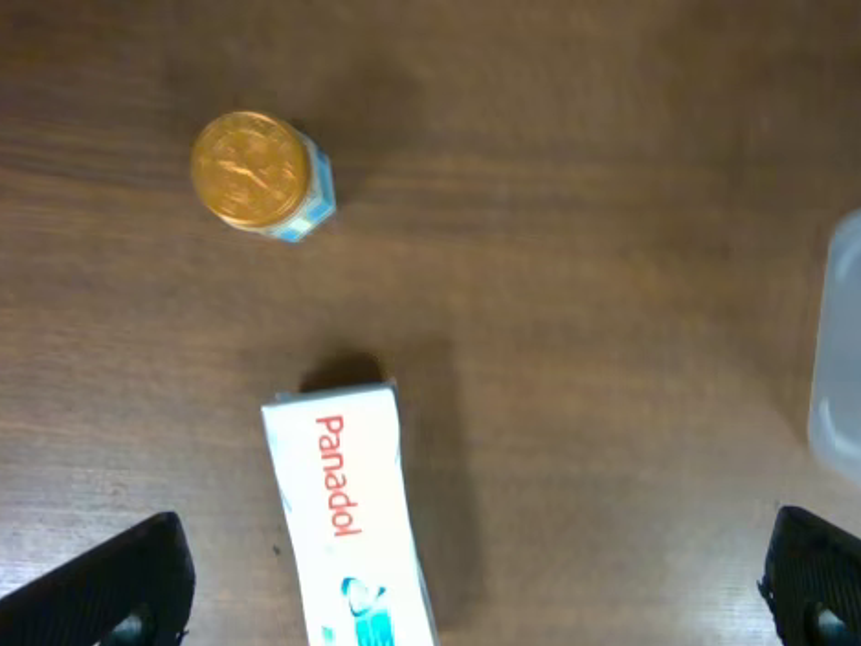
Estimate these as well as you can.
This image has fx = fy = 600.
How far does the hand have to reach forward to get level with the container located at <259, 164>?
Approx. 133 millimeters
left/right + up/down from the gripper axis to the container located at <259, 164>
75 millimeters to the left, then 35 millimeters up
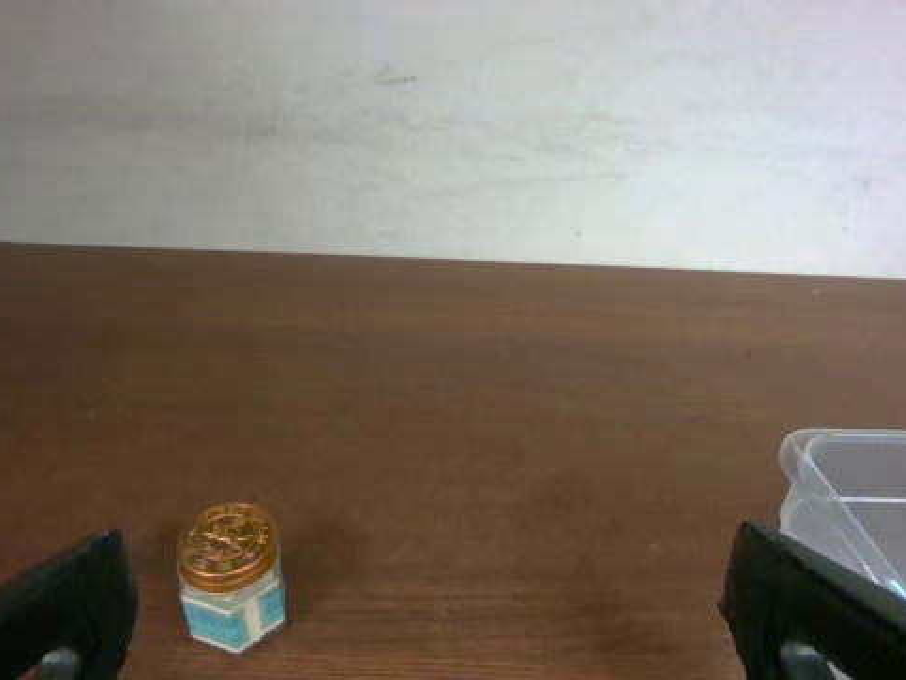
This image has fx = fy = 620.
How far does the hand have to reach forward to get level with the jar located at <231, 573>?
Approx. 98 millimeters
left/right + up/down from the gripper axis to the jar located at <231, 573>
77 millimeters to the left, then 107 millimeters down
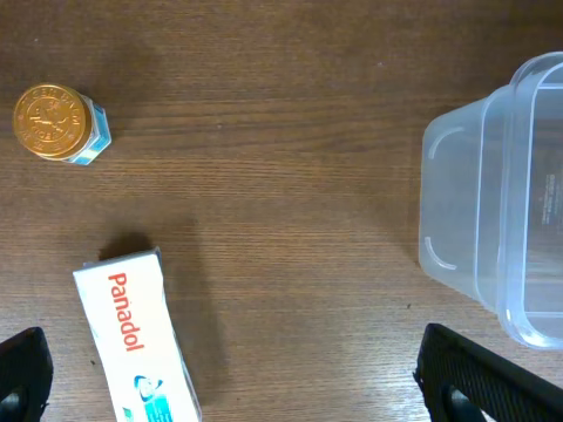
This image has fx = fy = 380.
How far does the hand have to reach forward to get level with the container located at <516, 210>?
Approx. 80 millimeters
